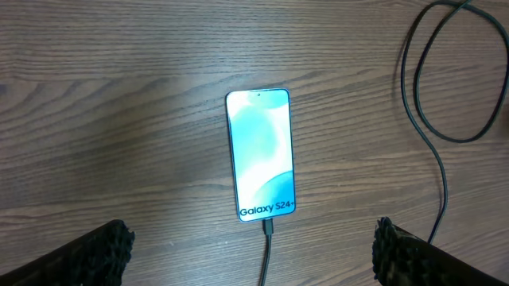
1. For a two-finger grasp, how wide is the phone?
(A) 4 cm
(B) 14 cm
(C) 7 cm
(C)
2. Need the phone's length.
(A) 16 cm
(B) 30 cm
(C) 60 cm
(A)
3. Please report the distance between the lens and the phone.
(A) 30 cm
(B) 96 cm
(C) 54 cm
(A)
